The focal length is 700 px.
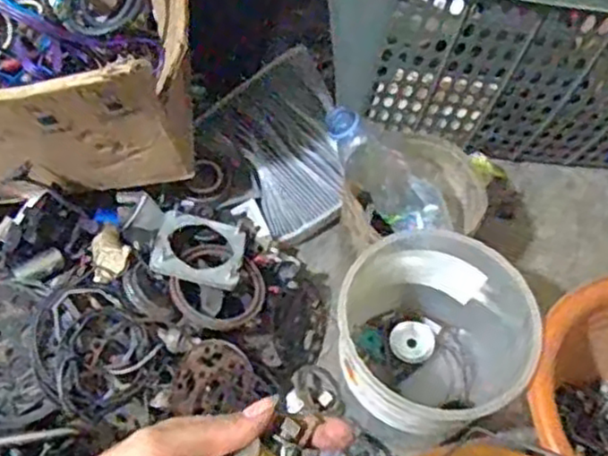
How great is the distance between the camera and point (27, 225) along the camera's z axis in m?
0.709

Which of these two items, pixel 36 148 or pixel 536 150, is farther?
pixel 536 150

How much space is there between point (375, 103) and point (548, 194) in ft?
0.859

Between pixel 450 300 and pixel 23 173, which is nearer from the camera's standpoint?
pixel 23 173

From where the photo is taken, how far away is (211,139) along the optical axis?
0.861m

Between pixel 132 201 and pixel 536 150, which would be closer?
pixel 132 201

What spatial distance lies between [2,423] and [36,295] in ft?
0.381

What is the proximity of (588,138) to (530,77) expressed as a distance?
0.455 ft

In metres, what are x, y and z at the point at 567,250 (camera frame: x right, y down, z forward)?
(0.307, 0.025, 0.858)

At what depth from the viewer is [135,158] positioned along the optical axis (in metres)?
0.712

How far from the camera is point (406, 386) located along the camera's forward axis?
74.5cm

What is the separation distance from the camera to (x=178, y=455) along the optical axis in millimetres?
312

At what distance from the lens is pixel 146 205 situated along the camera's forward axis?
76.0 centimetres

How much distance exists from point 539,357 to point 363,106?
0.334 meters

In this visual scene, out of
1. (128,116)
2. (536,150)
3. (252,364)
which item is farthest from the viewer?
(536,150)

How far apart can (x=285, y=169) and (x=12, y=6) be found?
14.01 inches

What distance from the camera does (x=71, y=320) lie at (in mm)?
642

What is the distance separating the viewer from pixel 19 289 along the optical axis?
646mm

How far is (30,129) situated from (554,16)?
19.21 inches

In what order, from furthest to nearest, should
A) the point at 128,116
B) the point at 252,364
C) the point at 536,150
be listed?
the point at 536,150 → the point at 252,364 → the point at 128,116

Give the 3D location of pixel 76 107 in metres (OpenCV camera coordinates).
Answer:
(-0.204, -0.108, 0.614)

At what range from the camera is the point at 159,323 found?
2.219 feet

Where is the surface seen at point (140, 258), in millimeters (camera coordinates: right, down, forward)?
(-159, 30, 676)
